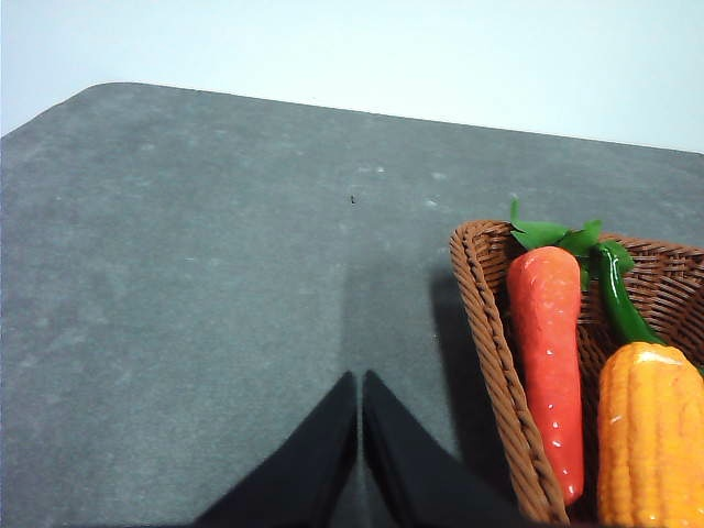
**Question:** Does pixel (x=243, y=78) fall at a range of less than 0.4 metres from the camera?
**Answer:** No

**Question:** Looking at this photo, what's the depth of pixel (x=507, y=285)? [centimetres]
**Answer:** 30.5 centimetres

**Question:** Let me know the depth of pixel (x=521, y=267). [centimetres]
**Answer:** 29.1 centimetres

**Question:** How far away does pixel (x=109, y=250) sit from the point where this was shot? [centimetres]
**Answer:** 35.8 centimetres

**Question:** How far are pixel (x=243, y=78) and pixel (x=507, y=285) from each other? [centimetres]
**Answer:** 53.2 centimetres

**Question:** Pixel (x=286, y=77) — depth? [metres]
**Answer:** 0.689 metres

